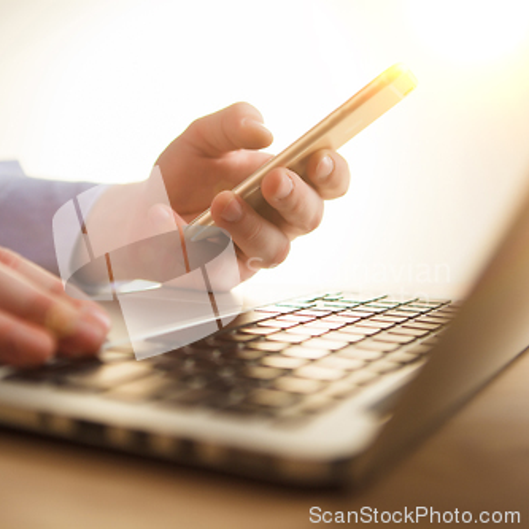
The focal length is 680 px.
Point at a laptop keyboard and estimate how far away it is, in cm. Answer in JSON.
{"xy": [269, 359], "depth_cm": 32.1}
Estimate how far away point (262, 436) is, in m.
0.23
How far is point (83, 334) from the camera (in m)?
0.31
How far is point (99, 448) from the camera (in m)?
0.26
